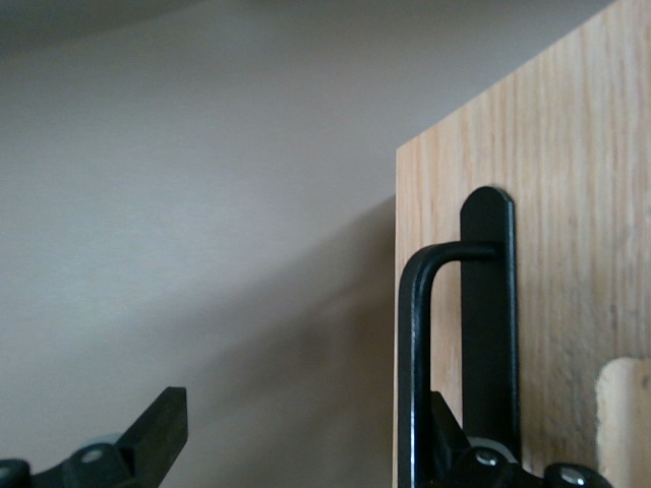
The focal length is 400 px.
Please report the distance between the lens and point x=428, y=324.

5.5 in

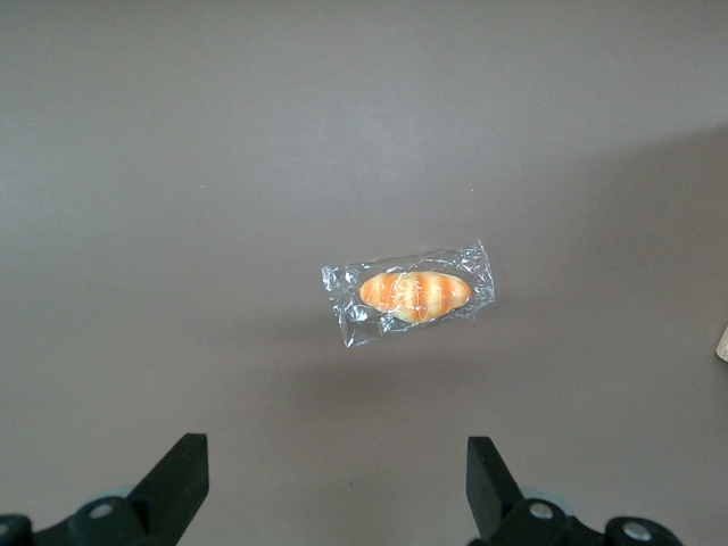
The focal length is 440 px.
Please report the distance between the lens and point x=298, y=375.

22.1 in

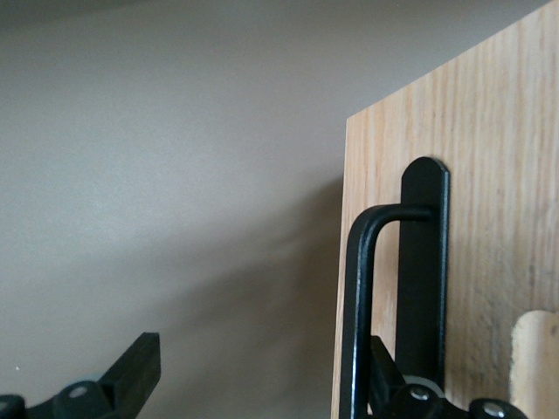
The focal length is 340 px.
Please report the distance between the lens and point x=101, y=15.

13.4 in

